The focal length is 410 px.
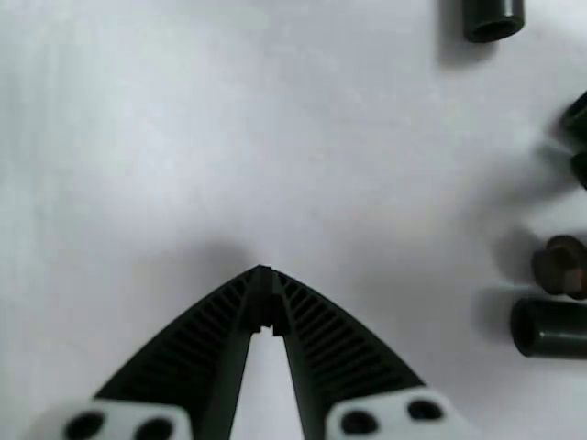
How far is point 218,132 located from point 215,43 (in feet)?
0.11

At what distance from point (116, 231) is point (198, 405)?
8.7 cm

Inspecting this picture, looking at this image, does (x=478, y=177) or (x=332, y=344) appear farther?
(x=478, y=177)

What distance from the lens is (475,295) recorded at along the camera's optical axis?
0.14 m

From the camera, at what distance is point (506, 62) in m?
0.14

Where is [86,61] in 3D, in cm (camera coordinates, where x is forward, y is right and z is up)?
(15.1, -7.5, 5.7)

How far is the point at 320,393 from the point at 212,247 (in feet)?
0.25

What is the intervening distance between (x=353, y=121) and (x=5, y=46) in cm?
13.2

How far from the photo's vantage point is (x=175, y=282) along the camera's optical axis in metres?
0.15

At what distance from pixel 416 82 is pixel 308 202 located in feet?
0.19

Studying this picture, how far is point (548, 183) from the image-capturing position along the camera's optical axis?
0.467 feet

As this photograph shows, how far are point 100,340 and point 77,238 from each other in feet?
0.12

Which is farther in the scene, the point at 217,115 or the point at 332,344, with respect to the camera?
the point at 217,115

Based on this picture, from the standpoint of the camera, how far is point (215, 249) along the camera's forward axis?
0.478 ft

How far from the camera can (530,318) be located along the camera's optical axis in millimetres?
129

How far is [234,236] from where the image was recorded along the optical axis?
0.478 feet

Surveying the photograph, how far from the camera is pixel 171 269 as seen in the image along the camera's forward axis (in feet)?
0.48

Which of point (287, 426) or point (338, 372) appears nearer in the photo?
point (338, 372)

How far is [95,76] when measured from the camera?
151mm

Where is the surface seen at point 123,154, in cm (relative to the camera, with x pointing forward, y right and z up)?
(14.9, -6.1, 2.3)

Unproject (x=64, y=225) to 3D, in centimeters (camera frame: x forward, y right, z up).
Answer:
(14.8, -8.2, -0.2)
